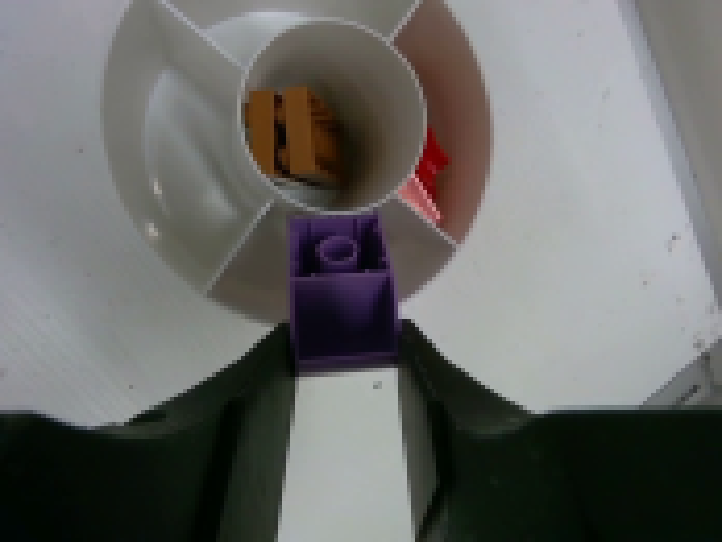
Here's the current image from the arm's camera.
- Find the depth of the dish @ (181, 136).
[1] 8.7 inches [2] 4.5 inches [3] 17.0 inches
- 1
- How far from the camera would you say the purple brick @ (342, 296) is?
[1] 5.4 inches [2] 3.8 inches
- 1
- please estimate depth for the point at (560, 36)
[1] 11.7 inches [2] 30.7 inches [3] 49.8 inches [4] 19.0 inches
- 1
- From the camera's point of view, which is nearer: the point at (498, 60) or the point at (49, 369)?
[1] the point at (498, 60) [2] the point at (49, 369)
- 2
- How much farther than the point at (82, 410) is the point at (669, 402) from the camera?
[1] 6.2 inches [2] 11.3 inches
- 1
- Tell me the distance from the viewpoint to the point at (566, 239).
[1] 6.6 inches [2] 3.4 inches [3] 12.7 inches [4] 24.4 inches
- 3
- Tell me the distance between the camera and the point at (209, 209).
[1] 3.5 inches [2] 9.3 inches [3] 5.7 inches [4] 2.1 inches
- 2
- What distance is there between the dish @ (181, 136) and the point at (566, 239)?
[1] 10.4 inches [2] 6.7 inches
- 1
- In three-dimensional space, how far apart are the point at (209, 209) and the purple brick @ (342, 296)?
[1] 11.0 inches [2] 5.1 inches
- 2
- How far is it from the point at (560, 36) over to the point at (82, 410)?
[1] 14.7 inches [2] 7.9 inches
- 1
